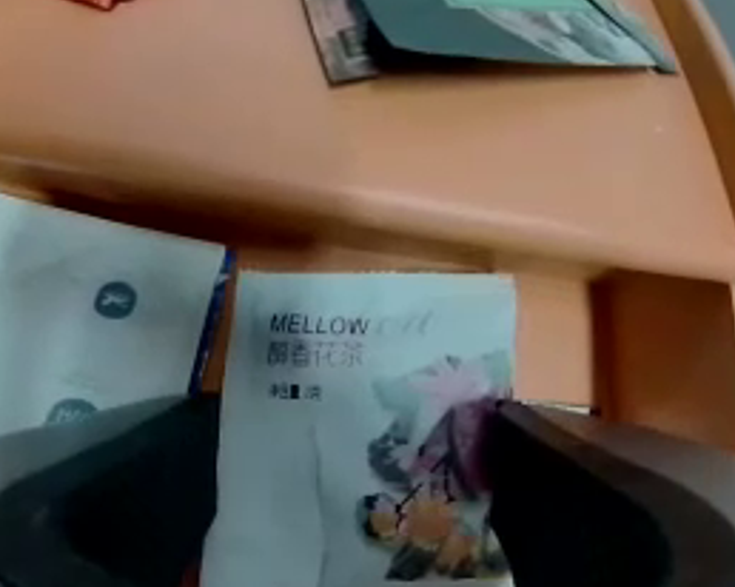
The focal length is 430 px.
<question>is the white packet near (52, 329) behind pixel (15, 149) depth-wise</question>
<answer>yes</answer>
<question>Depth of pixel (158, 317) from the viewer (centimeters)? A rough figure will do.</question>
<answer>About 11 cm from the camera.</answer>
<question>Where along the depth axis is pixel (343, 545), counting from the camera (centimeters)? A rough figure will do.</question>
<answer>The camera is 9 cm from pixel (343, 545).</answer>
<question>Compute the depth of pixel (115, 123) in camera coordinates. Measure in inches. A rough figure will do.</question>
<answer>Approximately 3 in.</answer>
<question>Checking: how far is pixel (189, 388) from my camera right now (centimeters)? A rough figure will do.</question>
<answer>11 cm, roughly.</answer>
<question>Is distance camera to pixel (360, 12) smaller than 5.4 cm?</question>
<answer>no</answer>
